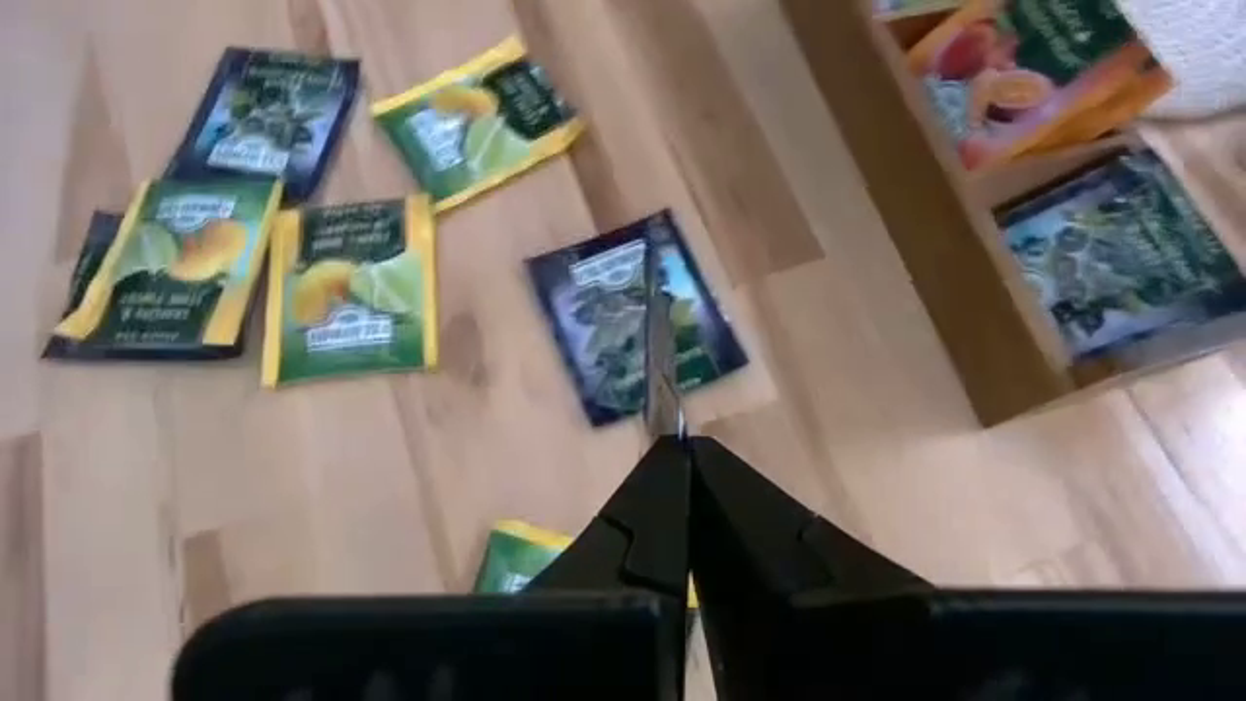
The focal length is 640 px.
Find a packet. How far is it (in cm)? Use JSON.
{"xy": [477, 123], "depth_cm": 27.6}
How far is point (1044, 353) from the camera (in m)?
0.204
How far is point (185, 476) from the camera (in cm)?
22.6
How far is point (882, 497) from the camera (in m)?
0.232
